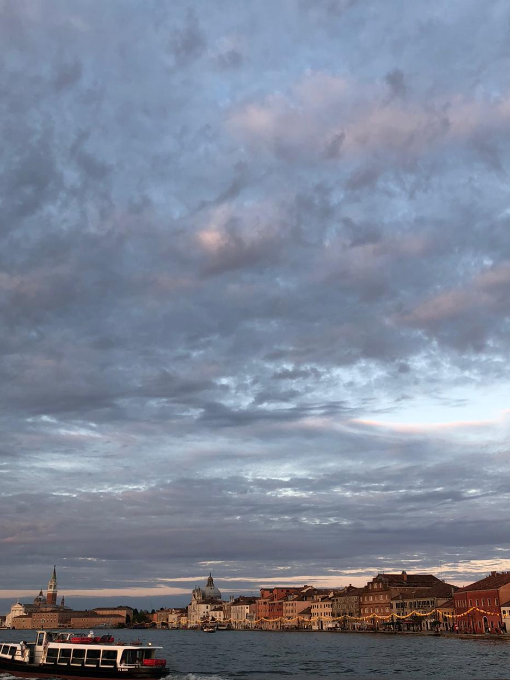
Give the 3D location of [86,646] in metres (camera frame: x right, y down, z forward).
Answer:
(-14.84, 27.17, 59.81)

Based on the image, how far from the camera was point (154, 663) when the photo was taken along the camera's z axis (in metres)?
58.5

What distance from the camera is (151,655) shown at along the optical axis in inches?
2449

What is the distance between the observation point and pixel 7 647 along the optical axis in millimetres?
67056

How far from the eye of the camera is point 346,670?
66069 mm

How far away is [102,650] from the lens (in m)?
58.9

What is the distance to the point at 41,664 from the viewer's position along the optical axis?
6242 centimetres

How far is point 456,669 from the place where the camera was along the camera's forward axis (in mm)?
62623

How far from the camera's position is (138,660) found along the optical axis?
58.3m

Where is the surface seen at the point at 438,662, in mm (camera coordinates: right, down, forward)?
(19559, 34455, 71204)

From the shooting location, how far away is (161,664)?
58.7m
